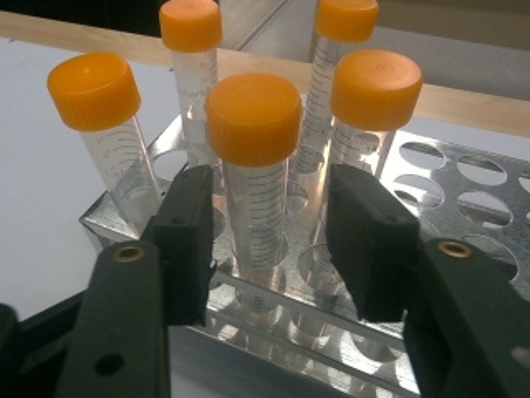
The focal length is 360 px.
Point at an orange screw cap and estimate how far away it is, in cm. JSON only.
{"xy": [378, 78], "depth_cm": 8.4}
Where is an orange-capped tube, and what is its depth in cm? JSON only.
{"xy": [254, 103], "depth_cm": 7.8}
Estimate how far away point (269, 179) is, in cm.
8.2
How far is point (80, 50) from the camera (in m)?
0.43
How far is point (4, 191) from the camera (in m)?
0.24
